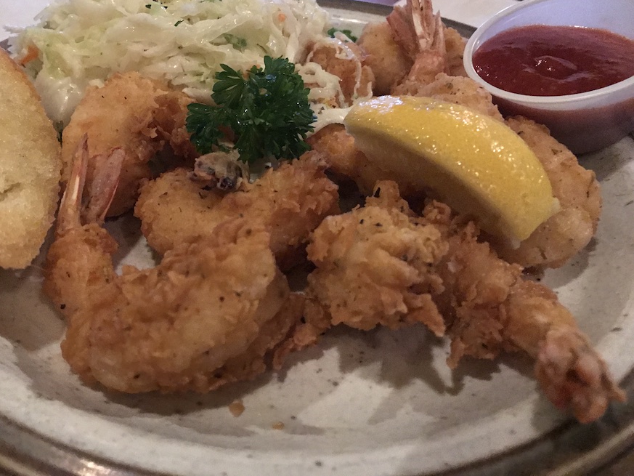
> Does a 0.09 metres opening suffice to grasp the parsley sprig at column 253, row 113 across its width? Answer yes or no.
Yes.
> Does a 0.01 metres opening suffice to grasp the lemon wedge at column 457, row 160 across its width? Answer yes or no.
No.
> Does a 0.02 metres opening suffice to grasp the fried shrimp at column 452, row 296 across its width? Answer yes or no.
No.
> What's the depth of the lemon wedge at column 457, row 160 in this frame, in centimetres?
21.0 centimetres.
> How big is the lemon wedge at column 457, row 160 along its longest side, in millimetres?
65 millimetres.
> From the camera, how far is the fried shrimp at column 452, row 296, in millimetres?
223 millimetres.
